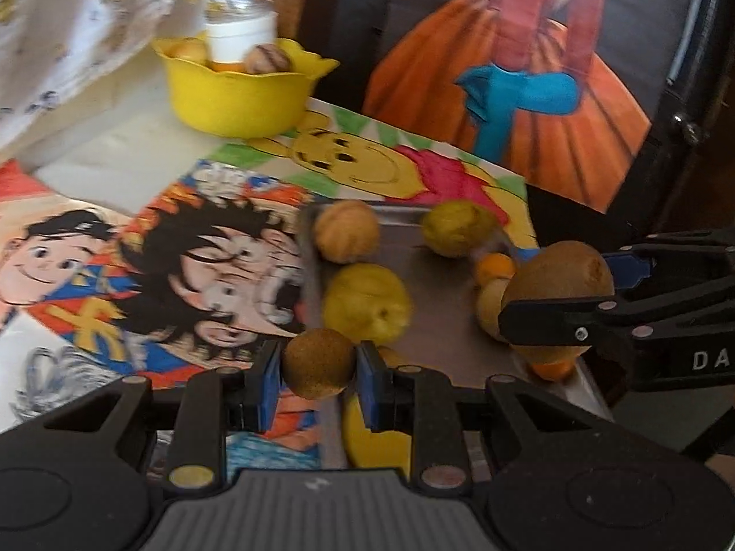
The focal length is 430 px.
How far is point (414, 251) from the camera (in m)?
0.376
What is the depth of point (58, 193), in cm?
34.4
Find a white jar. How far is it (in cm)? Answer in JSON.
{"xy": [235, 30], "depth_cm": 40.9}
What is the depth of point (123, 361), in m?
0.227
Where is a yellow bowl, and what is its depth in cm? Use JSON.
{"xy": [222, 103], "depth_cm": 43.4}
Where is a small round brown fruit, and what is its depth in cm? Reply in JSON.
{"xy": [319, 359], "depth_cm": 14.8}
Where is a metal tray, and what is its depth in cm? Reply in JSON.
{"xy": [444, 338], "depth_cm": 29.7}
